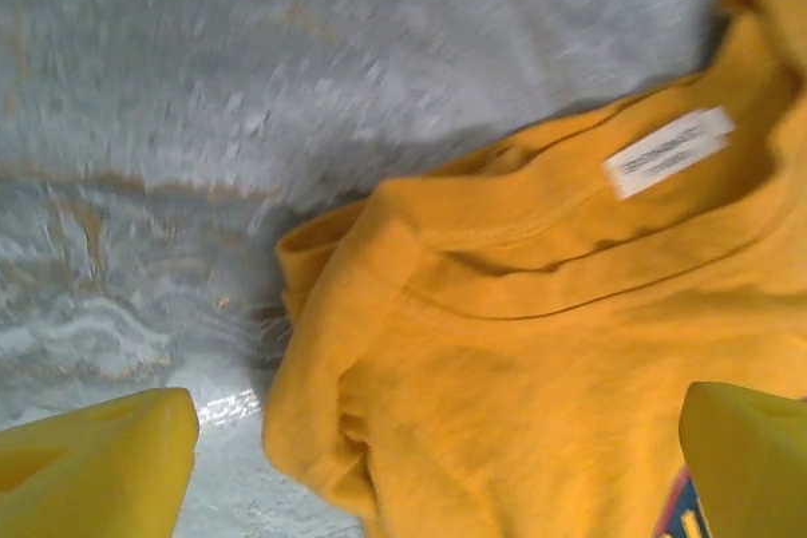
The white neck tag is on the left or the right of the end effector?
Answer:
right
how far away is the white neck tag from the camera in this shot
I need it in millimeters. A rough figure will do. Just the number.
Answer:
190
